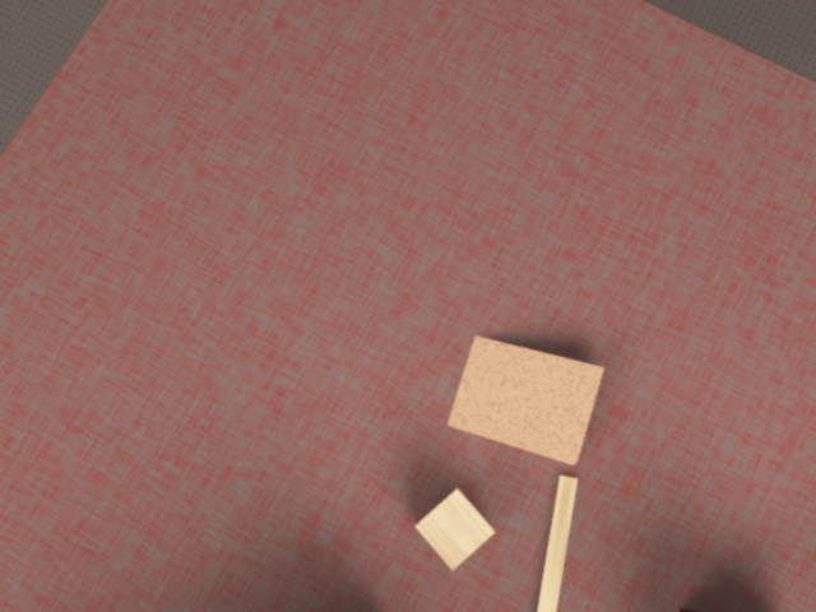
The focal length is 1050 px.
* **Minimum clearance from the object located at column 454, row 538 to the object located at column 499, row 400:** 0.03 meters
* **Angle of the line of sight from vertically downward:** 14°
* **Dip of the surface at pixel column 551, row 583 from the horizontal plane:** 0°
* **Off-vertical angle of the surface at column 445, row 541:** 90°
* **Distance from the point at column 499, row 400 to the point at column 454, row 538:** 0.08 meters
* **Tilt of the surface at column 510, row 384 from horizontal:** 15°
